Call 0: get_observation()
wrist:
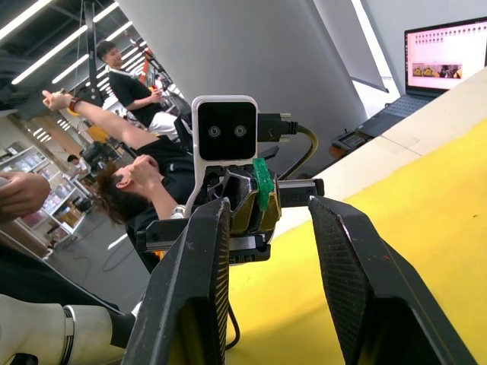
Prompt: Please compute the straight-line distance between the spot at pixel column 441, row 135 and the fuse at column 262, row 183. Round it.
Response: 52 centimeters

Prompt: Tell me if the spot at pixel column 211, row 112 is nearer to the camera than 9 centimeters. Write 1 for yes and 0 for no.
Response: 0

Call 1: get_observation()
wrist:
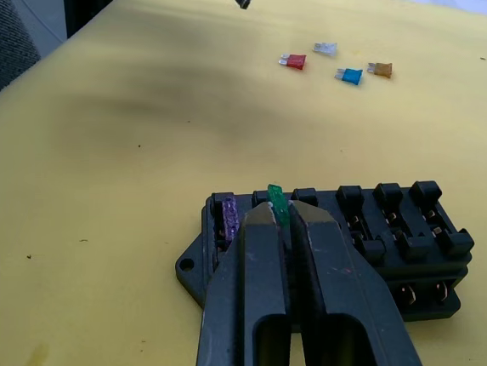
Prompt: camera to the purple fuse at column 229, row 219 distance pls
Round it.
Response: 13 centimeters

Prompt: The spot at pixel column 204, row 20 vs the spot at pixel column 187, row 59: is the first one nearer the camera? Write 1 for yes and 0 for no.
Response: 0

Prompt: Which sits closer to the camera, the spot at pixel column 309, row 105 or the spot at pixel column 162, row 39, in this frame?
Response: the spot at pixel column 309, row 105

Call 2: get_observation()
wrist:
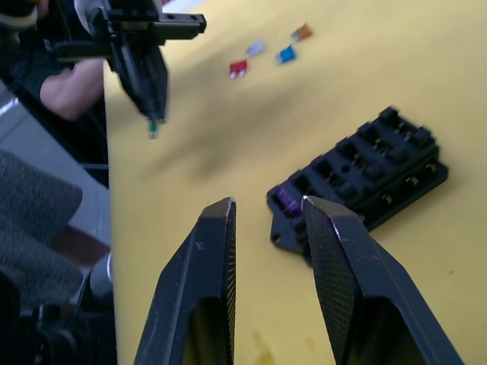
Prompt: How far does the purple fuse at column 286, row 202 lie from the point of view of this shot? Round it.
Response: 17 centimeters

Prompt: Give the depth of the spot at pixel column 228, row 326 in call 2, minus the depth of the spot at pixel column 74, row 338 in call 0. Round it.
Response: -24 centimeters

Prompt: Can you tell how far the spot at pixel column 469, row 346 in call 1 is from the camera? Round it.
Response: 12 centimeters

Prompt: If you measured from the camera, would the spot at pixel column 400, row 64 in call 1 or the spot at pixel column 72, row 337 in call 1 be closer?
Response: the spot at pixel column 72, row 337 in call 1

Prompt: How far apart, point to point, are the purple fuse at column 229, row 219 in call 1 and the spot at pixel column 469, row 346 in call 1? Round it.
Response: 10 centimeters

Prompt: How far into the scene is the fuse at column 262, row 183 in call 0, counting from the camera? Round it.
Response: 11 centimeters

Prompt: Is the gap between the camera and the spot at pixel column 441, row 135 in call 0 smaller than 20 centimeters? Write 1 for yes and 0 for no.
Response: 0

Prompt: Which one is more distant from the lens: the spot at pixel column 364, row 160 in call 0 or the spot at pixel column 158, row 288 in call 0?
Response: the spot at pixel column 364, row 160 in call 0

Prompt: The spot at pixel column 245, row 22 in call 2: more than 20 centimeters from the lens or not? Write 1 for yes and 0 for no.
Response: 1

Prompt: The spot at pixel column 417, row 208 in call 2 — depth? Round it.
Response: 16 centimeters

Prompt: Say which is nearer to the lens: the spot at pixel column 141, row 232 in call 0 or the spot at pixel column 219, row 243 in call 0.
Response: the spot at pixel column 219, row 243 in call 0

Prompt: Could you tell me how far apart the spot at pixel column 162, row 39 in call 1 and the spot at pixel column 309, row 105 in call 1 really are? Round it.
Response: 13 centimeters

